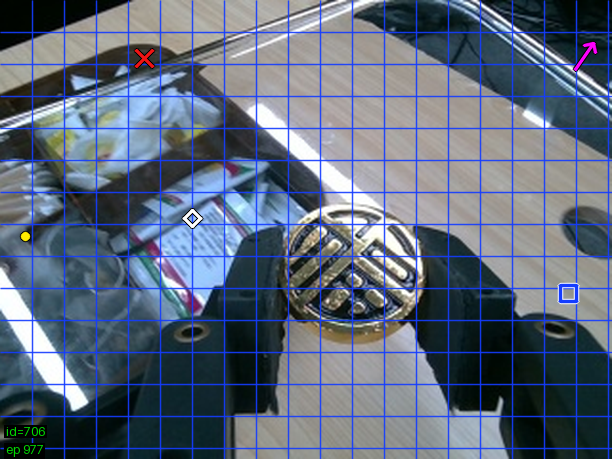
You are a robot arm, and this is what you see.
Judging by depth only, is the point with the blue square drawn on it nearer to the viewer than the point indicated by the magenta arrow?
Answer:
yes
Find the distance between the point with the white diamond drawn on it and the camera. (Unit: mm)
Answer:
About 261 millimetres.
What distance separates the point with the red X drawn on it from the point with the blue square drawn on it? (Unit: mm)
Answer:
My estimate is 381 millimetres.
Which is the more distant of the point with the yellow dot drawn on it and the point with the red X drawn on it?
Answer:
Farther: the point with the red X drawn on it
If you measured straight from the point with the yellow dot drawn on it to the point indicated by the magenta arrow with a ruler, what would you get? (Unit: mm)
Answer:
Straight line: 1940 millimetres.
